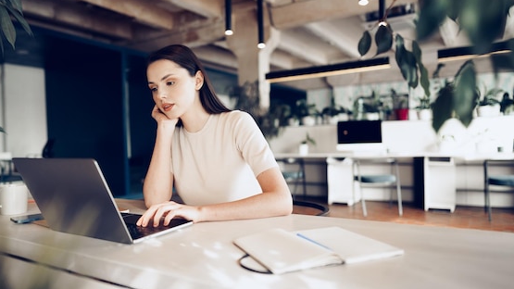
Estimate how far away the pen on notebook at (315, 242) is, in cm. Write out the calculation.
Edges: (296, 233), (330, 249)
Physical size ≈ 8.1 cm
Size in pixels = √((330 − 296)² + (249 − 233)²) = 38 px
Focal length ≈ 390 px
Depth = focal length × physical size ÷ size in pixels = 390 × 8.1 ÷ 38 = 83.1 cm
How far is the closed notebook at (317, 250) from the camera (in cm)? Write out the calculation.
Edges: (239, 265), (388, 244)
Physical size ≈ 29.8 cm
Size in pixels = √((388 − 239)² + (265 − 244)²) = 150 px
Depth = focal length × physical size ÷ size in pixels = 390 × 29.8 ÷ 150 = 77.5 cm
